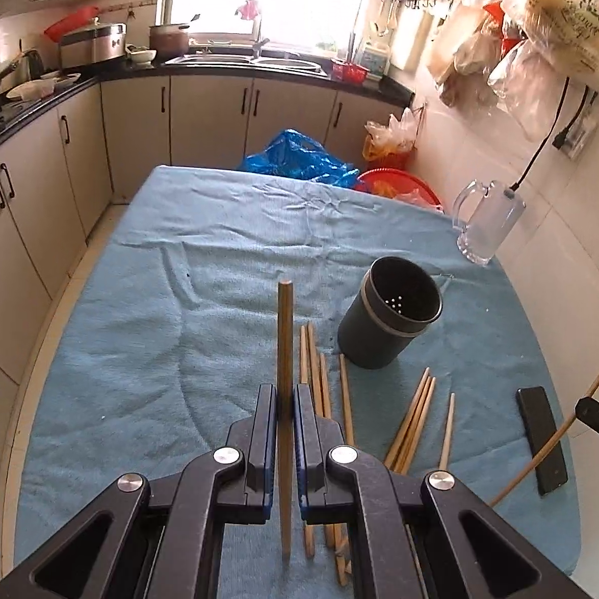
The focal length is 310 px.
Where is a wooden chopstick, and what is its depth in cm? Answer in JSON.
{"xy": [286, 340], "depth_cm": 11.9}
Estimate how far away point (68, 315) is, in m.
1.070
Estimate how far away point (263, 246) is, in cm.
42.5
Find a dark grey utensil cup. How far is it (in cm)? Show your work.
Location: (389, 323)
Edges: (360, 287), (411, 341)
Apparent span = √((411 − 360)² + (341 − 287)²) = 74 px
Physical span ≈ 7.1 cm
Distance from the camera = focal length × physical span / apparent span = 310 × 7.1 / 74 = 29.7 cm
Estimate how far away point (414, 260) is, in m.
0.469
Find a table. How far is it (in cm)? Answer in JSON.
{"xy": [165, 298], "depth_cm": 34.2}
